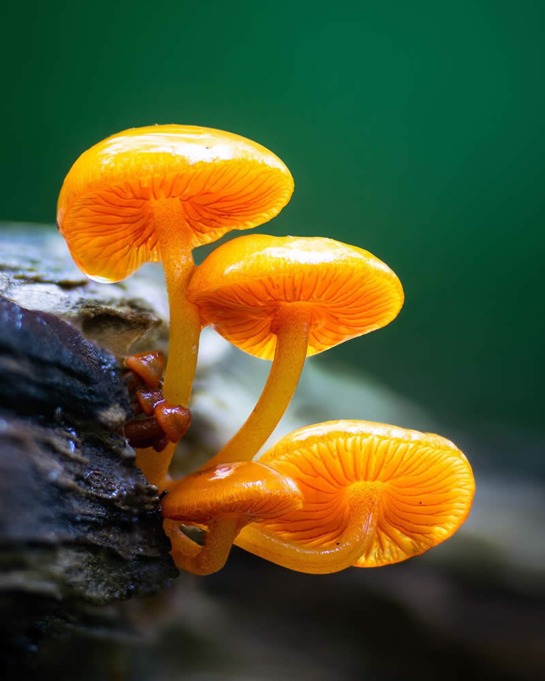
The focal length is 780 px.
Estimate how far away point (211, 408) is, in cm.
9.5
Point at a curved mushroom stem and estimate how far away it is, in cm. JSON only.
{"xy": [178, 323], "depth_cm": 7.8}
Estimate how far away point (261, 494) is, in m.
0.067
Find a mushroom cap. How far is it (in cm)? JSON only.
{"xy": [364, 470], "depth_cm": 7.6}
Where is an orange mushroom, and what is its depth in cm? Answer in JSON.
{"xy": [166, 218], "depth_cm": 7.9}
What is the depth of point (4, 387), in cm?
6.0
